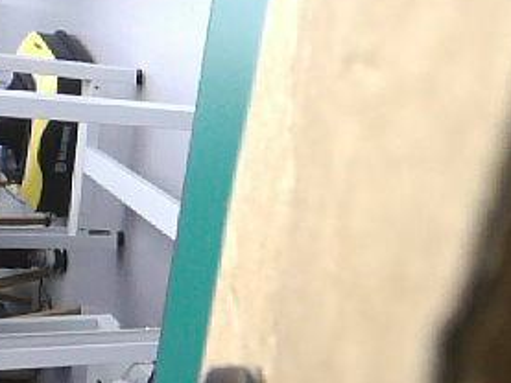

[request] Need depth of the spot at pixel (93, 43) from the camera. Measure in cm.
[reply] 393
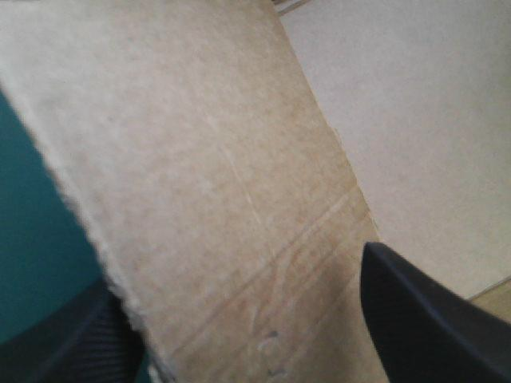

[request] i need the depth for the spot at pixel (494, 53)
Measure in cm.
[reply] 21
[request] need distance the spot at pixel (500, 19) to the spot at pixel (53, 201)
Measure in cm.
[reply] 25
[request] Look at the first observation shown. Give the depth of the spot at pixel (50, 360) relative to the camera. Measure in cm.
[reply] 249
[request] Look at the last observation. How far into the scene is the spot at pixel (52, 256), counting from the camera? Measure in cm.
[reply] 20
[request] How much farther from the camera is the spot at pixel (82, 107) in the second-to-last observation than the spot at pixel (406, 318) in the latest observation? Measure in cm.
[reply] 233
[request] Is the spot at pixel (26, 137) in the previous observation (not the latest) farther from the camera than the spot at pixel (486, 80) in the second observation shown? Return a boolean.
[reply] True
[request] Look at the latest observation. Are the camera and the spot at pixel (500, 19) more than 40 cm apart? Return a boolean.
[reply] False
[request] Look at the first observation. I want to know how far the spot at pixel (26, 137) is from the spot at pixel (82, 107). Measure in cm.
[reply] 194
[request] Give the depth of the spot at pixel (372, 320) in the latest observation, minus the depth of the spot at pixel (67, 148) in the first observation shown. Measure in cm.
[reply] -385
